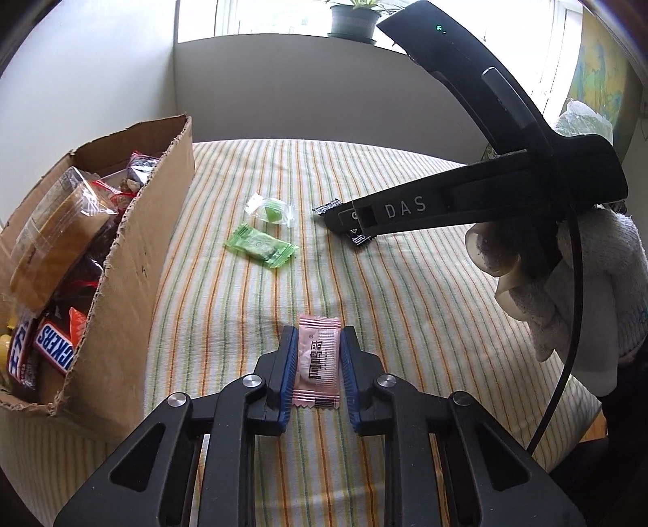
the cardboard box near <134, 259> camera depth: 9.0cm
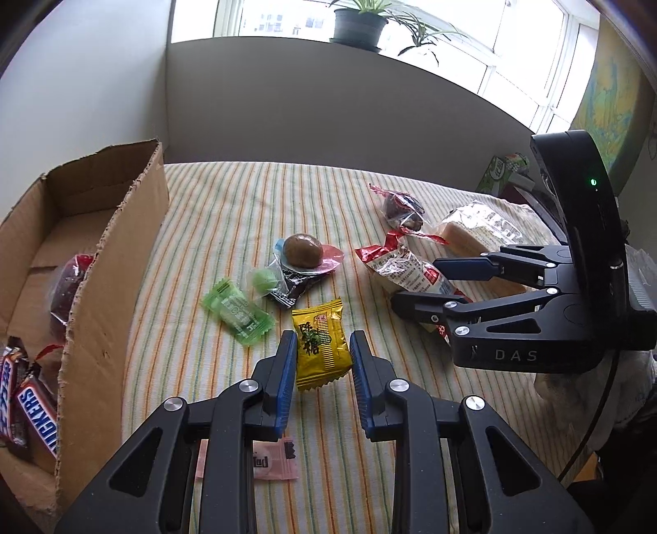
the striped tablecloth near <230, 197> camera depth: 21.7cm
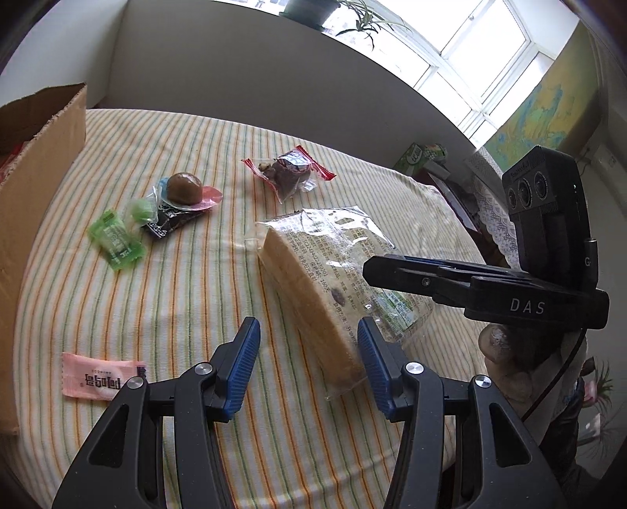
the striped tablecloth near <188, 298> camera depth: 12.2cm
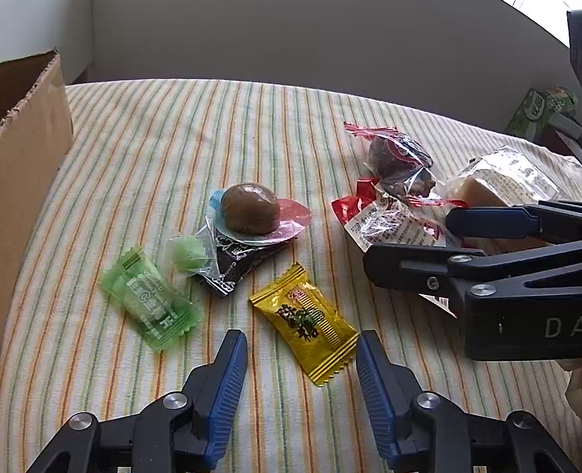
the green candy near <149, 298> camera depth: 12.2cm
